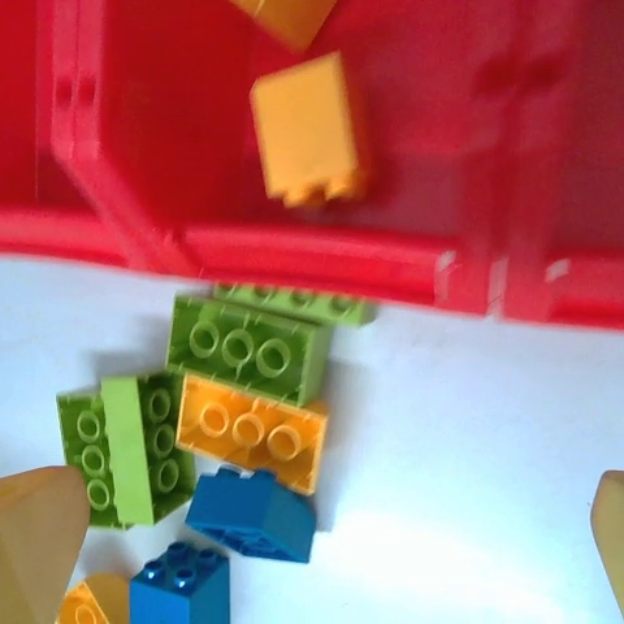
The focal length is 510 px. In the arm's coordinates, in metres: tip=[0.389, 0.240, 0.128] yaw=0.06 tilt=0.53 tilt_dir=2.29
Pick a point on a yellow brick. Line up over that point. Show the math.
Yellow brick: pixel (306, 130)
Where the gripper would land: (436, 383)
Offset right in the image ≈ -0.039 m
Offset up in the image ≈ 0.089 m
Image right, in the arm's axes = (cos(yaw), sin(yaw)) = (cos(0.06), sin(0.06)) = (0.998, 0.060)
Image up, in the arm's axes = (-sin(yaw), cos(yaw)) = (-0.060, 0.998)
Move = offset right × image right + offset up × image up = -0.039 × (0.998, 0.060) + 0.089 × (-0.060, 0.998) = (-0.044, 0.086) m
Target = tip + move = (0.389, 0.240) + (-0.044, 0.086) = (0.345, 0.326) m
Distance to move = √((-0.044)² + 0.086²) = 0.097 m
Lined up to begin with (within 0.02 m)? 0.097 ≥ 0.02, so no
